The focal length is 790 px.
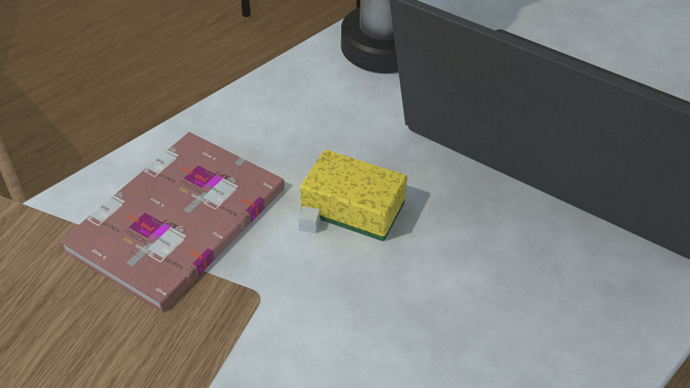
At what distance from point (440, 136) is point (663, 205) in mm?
243

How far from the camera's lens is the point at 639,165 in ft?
2.27

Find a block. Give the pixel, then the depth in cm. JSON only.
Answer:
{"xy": [309, 219], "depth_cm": 76.7}

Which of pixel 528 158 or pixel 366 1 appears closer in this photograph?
pixel 528 158

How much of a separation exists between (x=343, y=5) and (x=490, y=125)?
6.563 feet

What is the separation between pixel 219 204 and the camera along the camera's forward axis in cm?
78.2

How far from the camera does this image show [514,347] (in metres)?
0.69

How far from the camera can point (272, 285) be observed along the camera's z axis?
0.73 metres

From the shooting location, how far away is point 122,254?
0.74m

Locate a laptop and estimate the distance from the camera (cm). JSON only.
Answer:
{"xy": [548, 121], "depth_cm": 71.6}

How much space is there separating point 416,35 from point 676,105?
23.8 centimetres

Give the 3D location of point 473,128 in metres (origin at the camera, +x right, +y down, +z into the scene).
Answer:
(0.131, -0.066, 0.802)

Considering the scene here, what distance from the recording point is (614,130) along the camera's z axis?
672 millimetres

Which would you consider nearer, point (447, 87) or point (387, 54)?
point (447, 87)

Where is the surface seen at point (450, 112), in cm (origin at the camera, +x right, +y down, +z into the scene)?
(10.7, -8.3, 80.2)

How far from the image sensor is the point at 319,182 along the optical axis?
0.77m

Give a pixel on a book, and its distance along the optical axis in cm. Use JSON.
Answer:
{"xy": [173, 219], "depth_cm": 76.7}

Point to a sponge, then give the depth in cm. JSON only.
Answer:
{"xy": [354, 194], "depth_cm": 76.0}

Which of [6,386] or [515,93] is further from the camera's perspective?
[515,93]

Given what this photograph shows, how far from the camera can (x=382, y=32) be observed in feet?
3.06

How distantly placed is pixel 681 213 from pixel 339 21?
503 mm
